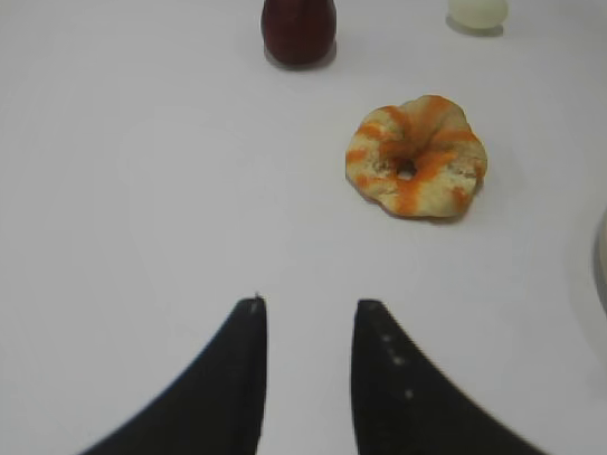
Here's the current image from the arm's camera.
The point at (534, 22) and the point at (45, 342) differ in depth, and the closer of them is the point at (45, 342).
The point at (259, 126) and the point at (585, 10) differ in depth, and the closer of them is the point at (259, 126).
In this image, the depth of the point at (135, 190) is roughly 0.39 m.
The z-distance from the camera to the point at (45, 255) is 0.36 m.
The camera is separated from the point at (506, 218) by 0.40 m.
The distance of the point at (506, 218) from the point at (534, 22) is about 0.27 m.
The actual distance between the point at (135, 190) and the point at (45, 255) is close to 0.07 m.
